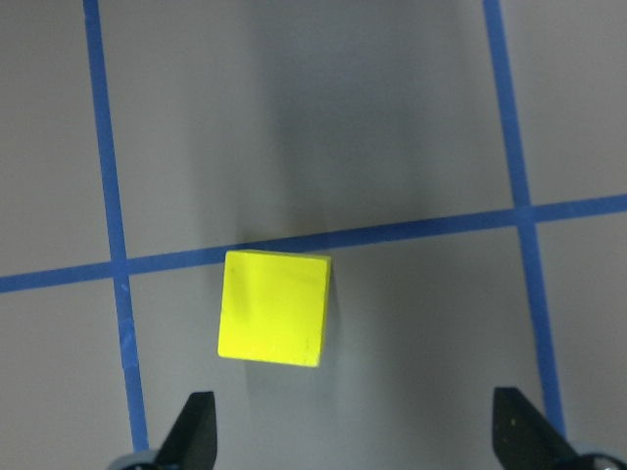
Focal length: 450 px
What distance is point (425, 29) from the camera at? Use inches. 10.4in
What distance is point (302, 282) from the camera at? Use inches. 8.4in
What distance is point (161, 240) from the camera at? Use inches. 10.7in
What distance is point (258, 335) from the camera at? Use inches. 8.4in
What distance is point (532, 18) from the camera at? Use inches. 10.3in
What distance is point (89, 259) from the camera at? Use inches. 10.8in
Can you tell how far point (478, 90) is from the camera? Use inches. 10.3in
